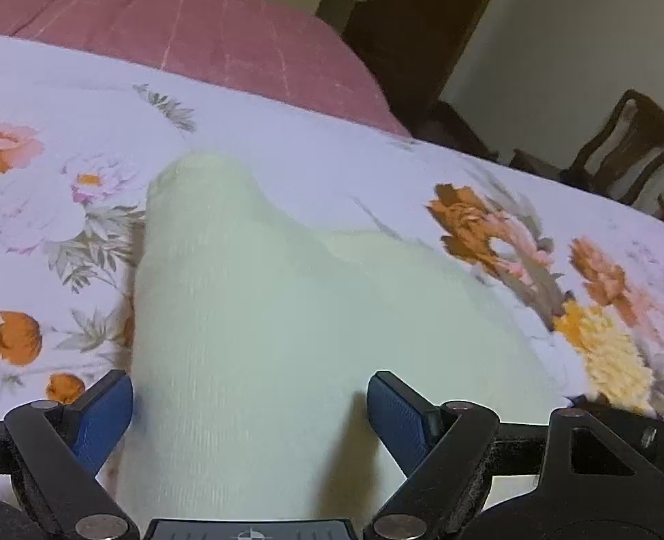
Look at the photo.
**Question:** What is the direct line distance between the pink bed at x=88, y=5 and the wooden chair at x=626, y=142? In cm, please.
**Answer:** about 224.0 centimeters

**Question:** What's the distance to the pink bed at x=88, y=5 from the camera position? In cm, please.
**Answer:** about 111.3 centimeters

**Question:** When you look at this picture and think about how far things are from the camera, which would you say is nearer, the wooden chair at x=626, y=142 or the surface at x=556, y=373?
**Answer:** the surface at x=556, y=373

